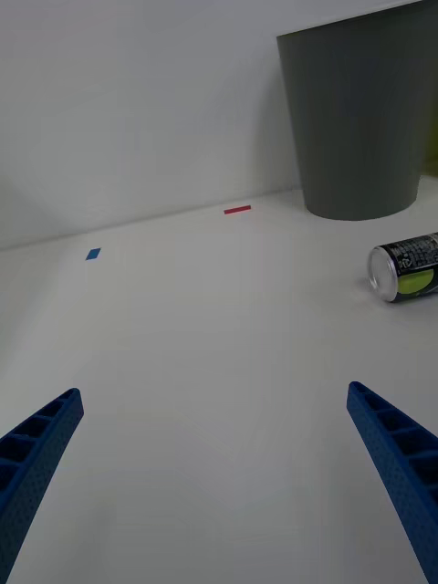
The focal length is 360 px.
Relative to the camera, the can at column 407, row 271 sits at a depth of 31 centimetres.
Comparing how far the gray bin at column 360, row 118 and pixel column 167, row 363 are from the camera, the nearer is pixel column 167, row 363.
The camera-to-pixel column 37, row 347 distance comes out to 39 centimetres.
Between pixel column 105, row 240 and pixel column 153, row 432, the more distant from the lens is pixel column 105, row 240.
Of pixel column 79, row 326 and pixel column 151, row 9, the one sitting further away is pixel column 151, row 9.
